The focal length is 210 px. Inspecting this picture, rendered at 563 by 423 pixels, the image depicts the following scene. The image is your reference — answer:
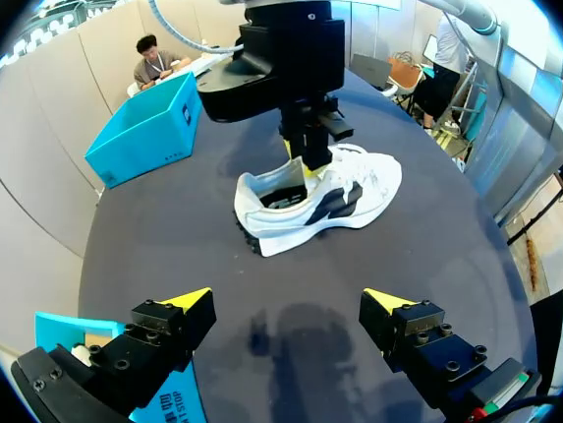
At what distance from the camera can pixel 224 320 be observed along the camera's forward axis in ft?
0.846

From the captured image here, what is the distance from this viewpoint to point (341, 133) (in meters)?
0.140

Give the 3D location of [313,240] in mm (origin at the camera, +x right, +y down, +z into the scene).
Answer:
(50, 45, 316)

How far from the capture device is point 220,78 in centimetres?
13.0

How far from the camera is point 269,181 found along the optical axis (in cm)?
29.0

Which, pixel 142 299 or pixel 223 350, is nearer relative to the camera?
pixel 223 350

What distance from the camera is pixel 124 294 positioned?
28.4 cm

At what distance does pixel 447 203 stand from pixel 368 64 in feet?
4.858

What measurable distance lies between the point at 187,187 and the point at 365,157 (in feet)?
1.167

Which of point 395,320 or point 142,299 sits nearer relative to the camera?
point 395,320

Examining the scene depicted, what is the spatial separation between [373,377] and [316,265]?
0.188 metres

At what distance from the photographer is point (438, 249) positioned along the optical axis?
0.903ft

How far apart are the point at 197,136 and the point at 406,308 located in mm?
601

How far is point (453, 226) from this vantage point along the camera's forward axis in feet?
0.959

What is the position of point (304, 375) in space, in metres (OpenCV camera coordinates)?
(0.027, 0.210, 0.205)

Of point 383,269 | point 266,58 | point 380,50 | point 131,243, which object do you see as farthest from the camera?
point 380,50

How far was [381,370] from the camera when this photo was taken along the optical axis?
19.2cm

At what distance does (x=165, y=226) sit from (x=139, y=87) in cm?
222.7

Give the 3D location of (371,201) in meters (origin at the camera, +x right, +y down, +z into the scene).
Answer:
(0.131, -0.015, 0.283)

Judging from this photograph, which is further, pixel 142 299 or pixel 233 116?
pixel 142 299

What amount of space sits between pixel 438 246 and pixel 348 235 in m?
0.169

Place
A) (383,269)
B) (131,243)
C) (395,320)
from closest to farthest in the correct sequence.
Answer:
(395,320) → (383,269) → (131,243)

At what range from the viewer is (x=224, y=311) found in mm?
266
